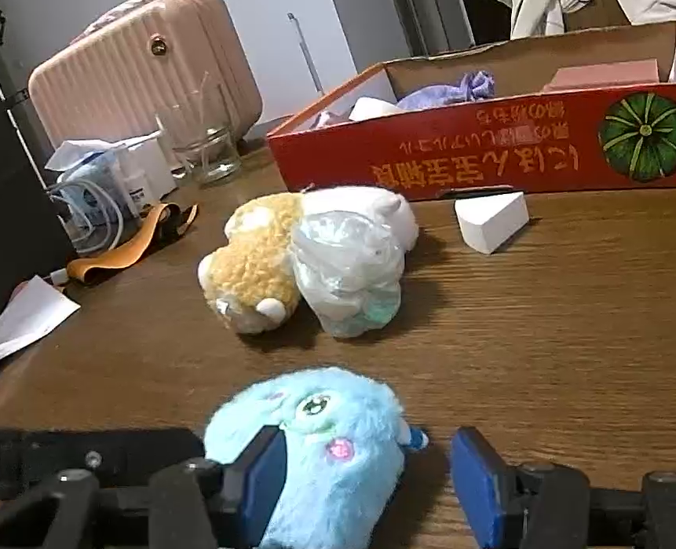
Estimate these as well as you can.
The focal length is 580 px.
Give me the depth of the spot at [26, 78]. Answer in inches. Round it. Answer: Approximately 150 inches.
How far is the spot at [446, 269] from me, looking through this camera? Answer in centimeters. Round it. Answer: Approximately 34 centimeters.
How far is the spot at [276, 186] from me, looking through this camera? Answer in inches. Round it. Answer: Approximately 23 inches.
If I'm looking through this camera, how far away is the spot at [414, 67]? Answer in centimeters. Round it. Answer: Approximately 60 centimeters.
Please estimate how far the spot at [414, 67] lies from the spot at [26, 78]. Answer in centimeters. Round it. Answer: Approximately 424 centimeters.
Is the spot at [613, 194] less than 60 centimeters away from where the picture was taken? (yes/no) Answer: Yes.
